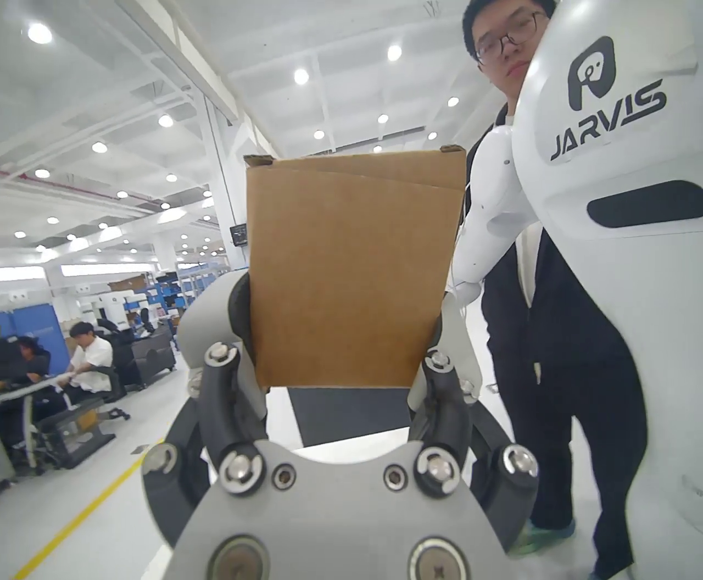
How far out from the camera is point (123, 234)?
5.897m

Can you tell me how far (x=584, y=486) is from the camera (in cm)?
101.4

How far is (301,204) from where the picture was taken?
0.095 metres

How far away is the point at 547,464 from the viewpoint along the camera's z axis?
76.6 cm

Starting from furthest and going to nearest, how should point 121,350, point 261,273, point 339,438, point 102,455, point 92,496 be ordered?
point 121,350
point 102,455
point 92,496
point 339,438
point 261,273

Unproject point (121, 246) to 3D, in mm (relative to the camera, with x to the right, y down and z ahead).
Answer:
(-5255, -1124, 5991)

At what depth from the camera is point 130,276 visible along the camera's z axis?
6.208 metres

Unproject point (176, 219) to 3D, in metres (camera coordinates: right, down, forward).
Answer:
(-3.943, -1.758, 6.078)

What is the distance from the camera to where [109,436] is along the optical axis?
2.315 m

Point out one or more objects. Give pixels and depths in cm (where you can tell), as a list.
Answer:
- carton (352,265): 10.1 cm
- person (521,273)

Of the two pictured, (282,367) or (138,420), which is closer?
(282,367)

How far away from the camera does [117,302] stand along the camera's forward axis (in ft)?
12.803

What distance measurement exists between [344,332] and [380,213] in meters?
0.048

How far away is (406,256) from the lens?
0.101 m

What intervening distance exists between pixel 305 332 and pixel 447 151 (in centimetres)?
8.7

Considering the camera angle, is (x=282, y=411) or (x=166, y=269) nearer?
(x=282, y=411)

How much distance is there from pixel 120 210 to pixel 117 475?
606.1 centimetres

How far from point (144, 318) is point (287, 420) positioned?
3732mm
